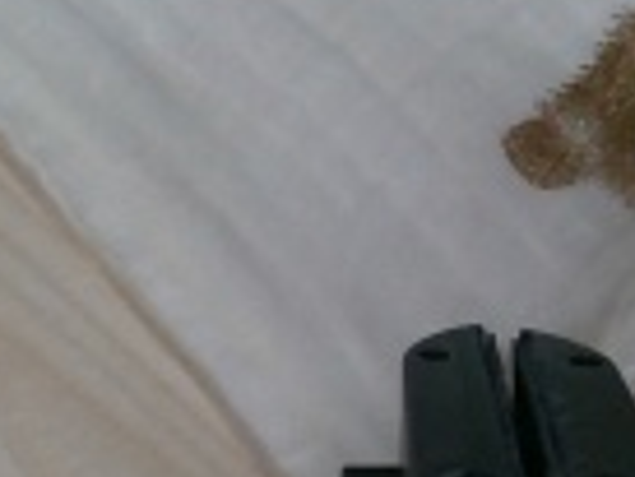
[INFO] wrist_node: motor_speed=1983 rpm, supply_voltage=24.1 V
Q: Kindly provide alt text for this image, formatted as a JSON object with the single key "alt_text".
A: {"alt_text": "Dark gripper jaws over pale fabric, with a fuzzy brown shape at the right and a beige area at the lower left."}
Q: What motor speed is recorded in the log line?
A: 1983 rpm
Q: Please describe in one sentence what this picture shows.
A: The picture shows a blurry close view of pale whitish-grey fabric beside a beige area, with a fuzzy brown shape at the right edge and the dark jaws of a gripper at the bottom.
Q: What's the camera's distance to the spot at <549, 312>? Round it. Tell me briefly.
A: Along the camera's viewing axis, the spot at <549, 312> is 12 centimeters out.
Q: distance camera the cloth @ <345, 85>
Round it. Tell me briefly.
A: The z-distance from the camera to the cloth @ <345, 85> is 14 centimeters.
